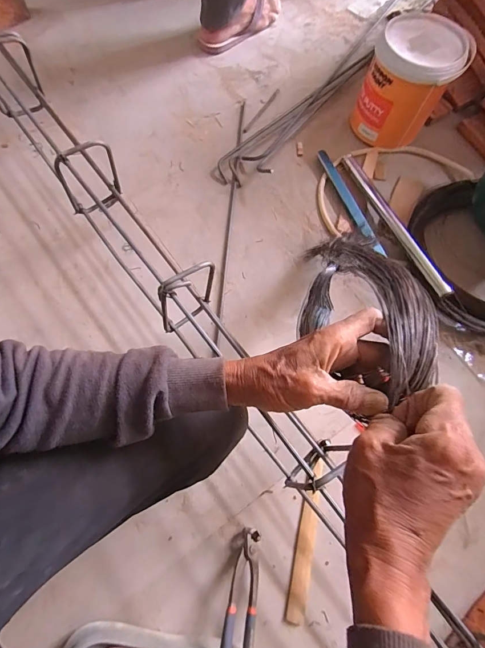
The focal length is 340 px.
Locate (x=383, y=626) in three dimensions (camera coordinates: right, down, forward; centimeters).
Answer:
(7.4, 15.8, 18.2)

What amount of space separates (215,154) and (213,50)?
11.44 inches

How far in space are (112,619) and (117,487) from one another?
0.322 meters

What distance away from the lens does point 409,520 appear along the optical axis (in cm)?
20.9

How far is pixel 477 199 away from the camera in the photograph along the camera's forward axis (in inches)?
27.73

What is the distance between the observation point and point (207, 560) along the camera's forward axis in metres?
0.517

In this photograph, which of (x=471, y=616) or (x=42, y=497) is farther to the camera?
(x=471, y=616)

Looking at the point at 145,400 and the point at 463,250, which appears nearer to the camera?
the point at 145,400

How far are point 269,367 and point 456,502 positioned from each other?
0.149 meters

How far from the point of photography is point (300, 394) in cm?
27.5

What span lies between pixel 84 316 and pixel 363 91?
697mm

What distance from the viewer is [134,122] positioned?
74.9cm

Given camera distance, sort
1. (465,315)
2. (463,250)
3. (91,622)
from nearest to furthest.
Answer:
(91,622) < (465,315) < (463,250)

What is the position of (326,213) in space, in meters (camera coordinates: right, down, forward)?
(0.167, -0.223, 0.705)

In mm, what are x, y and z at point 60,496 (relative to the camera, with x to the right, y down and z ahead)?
(-166, 158, 302)

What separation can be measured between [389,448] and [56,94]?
95.5 cm

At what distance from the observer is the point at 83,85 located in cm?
78.5

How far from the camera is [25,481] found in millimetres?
297

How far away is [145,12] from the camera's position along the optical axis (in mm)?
842

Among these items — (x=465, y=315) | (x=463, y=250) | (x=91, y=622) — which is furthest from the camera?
(x=463, y=250)

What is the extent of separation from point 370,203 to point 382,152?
0.435 ft

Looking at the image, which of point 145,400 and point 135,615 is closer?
point 145,400

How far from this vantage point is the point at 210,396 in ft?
0.976
